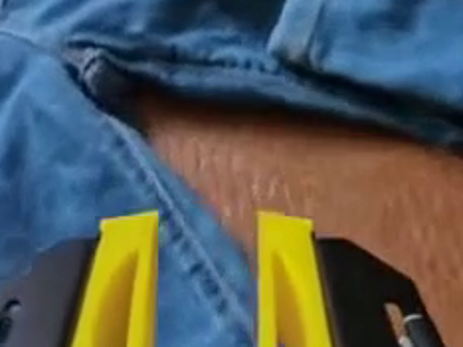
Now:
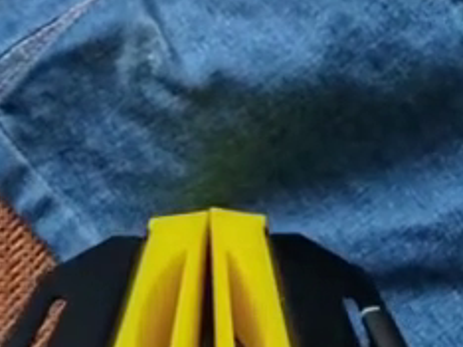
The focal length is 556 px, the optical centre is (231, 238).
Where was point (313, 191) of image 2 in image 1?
out of view
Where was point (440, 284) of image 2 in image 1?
out of view
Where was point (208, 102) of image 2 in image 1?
out of view
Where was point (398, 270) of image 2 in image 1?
out of view
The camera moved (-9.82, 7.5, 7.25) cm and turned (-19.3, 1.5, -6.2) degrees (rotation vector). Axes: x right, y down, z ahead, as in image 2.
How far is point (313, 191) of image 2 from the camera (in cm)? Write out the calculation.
Match in image 1: out of view, so can't triangulate
Depth by eye ≈ 18.7 cm
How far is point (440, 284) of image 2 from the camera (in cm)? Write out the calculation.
Match in image 1: out of view, so can't triangulate
Depth by eye ≈ 18.4 cm
